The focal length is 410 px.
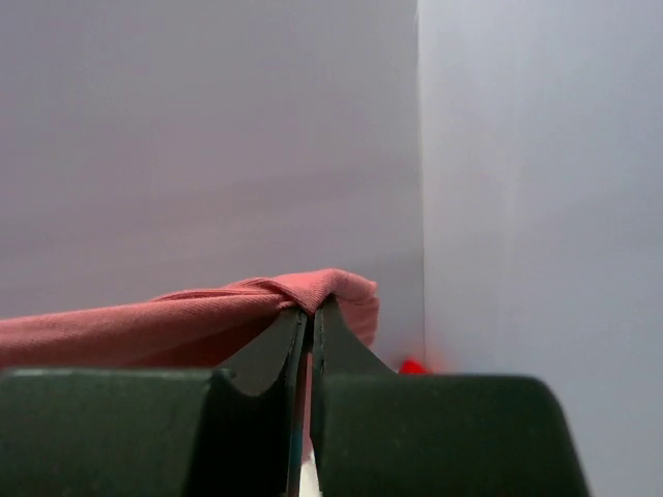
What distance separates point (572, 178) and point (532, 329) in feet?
0.632

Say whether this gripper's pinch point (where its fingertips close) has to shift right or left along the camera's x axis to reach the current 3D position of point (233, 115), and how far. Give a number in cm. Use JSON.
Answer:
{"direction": "left", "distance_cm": 14.2}

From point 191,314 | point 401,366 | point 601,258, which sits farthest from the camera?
point 401,366

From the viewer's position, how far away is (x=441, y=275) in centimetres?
71.2

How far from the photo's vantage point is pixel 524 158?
444mm

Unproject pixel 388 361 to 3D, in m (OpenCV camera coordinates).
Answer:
(0.120, 0.225, 0.852)

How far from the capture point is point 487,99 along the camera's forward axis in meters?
0.488

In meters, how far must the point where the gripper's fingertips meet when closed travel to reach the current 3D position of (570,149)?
0.348

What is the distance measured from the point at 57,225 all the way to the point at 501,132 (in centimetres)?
63.8

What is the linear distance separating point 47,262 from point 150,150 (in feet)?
0.794

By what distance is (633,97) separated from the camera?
1.033 feet

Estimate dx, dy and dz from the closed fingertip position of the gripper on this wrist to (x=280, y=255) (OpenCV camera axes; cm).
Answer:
(-8.4, -1.6, 56.0)

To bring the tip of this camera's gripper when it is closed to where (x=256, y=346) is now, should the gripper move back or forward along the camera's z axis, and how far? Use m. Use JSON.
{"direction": "back", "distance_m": 0.058}

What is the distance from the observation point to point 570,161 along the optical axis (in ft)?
1.263

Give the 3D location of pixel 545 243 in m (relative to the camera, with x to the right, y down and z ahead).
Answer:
(0.232, -0.012, 0.439)

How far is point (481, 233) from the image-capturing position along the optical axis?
0.561 metres

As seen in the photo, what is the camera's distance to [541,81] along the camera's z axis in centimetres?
40.0

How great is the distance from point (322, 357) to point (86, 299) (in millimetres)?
703

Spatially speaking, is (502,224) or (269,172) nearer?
(502,224)

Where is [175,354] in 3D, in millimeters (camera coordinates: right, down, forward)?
(-47, 30, 123)

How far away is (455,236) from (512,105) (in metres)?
0.231

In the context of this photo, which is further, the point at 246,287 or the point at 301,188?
the point at 301,188

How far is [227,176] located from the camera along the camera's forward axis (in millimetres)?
640

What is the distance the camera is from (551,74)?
386mm

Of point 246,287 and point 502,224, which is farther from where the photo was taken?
point 502,224

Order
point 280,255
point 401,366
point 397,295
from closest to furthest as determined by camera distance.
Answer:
1. point 280,255
2. point 397,295
3. point 401,366

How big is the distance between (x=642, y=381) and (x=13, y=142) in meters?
0.792
